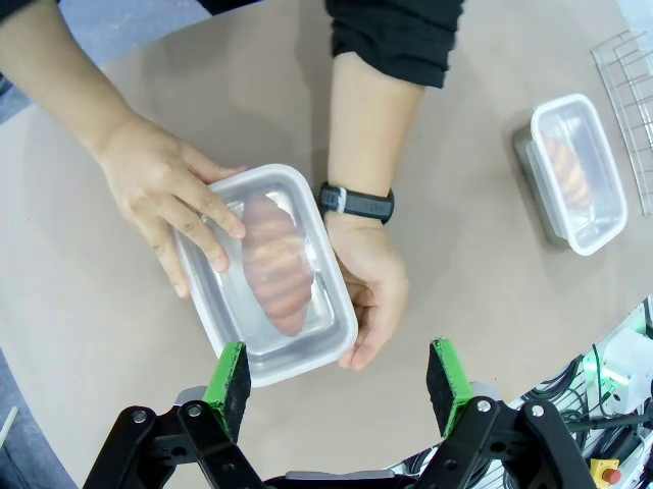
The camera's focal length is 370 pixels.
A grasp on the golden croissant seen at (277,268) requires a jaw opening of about 6.1 cm.
